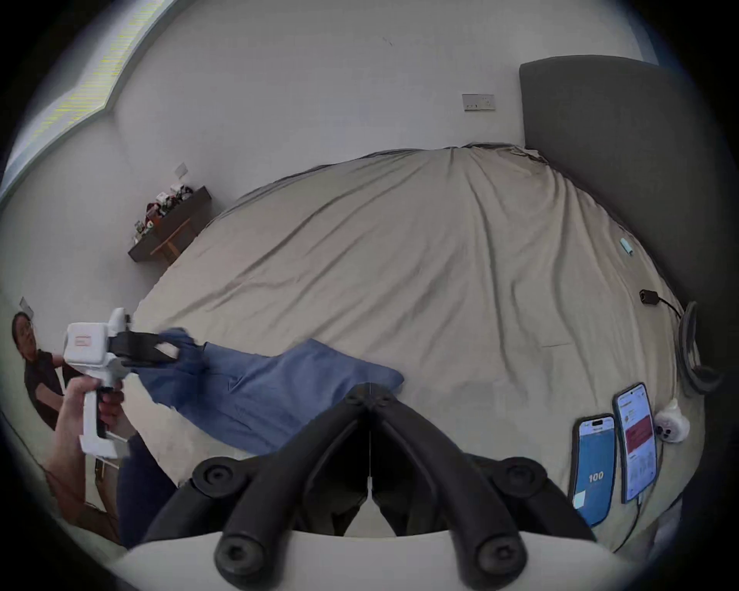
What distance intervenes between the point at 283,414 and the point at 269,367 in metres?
0.083

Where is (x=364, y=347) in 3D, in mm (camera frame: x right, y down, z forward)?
(-7, 72, 304)

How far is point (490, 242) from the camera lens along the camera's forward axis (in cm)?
38.5

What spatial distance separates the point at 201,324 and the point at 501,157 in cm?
127.8

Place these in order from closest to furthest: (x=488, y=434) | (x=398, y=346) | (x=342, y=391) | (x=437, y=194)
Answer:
(x=488, y=434)
(x=342, y=391)
(x=398, y=346)
(x=437, y=194)

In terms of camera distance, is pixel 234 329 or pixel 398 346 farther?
pixel 234 329

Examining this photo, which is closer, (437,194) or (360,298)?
(360,298)

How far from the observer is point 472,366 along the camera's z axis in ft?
0.803

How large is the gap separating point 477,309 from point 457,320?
0.036m

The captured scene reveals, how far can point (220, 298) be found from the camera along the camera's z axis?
48.6 centimetres

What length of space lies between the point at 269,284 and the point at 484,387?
1.502 feet

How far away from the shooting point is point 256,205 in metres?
1.022

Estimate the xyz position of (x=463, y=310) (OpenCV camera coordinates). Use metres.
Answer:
(0.138, 0.021, 0.302)

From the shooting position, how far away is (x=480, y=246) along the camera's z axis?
384 mm

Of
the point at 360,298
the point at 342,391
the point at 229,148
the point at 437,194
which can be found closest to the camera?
the point at 342,391

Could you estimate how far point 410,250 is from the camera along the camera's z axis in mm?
424

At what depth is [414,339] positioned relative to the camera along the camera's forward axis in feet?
0.959

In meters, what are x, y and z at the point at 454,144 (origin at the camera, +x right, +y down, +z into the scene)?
(0.469, -0.838, 0.959)

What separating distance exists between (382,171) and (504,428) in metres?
0.940

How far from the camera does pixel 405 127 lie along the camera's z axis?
3.110 ft

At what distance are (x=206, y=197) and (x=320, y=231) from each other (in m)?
1.604

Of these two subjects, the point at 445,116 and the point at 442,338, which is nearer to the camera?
the point at 442,338

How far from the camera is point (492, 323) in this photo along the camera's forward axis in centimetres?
27.4
